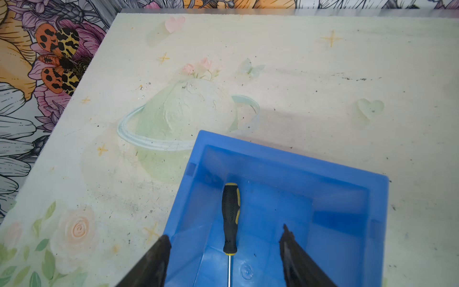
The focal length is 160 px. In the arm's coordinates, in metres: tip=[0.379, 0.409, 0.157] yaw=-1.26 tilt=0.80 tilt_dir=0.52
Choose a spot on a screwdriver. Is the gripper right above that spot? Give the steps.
Screwdriver: pixel (232, 196)
Going straight down, the gripper lands at: (244, 220)
Error right in the image ≈ -0.015 m
Error up in the image ≈ 0.030 m
Image right, in the arm's axes = (cos(yaw), sin(yaw)) = (cos(-1.26), sin(-1.26)) = (0.306, -0.952)
Image up, in the arm's axes = (-sin(yaw), cos(yaw)) = (0.952, 0.306)
Move = error right × image right + error up × image up = -0.015 × (0.306, -0.952) + 0.030 × (0.952, 0.306) = (0.024, 0.023) m
New position = tip + move = (0.379, 0.409) + (0.024, 0.023) = (0.403, 0.432) m
Length of the move = √(0.024² + 0.023²) = 0.033 m
Lined up (within 0.02 m)? 0.033 ≥ 0.02, so no
